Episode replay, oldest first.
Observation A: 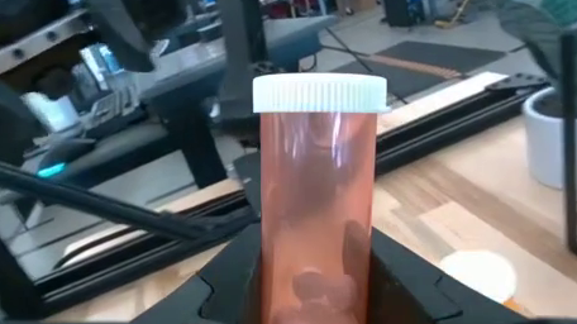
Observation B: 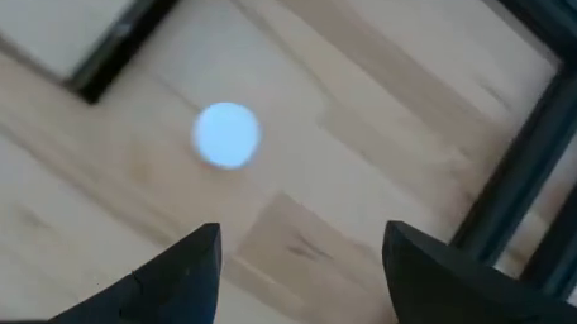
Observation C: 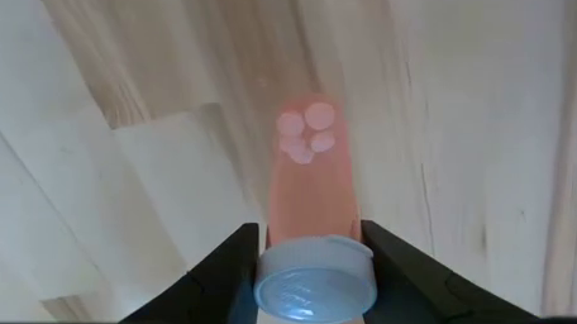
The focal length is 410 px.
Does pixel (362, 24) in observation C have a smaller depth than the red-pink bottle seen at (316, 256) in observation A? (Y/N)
N

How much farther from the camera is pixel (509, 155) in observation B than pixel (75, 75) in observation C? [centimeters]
12.8 cm

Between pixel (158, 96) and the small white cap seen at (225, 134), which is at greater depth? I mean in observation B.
pixel (158, 96)

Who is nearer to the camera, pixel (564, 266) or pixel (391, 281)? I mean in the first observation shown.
pixel (391, 281)

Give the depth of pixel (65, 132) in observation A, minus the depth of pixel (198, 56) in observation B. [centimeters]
79.7 cm

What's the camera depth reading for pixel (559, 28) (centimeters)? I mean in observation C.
approx. 13.1 cm

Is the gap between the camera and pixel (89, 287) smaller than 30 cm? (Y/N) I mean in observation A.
N

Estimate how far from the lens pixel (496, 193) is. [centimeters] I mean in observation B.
approx. 25.8 cm

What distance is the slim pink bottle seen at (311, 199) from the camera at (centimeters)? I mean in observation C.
approx. 9.5 cm

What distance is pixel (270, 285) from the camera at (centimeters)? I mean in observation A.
approx. 8.3 cm

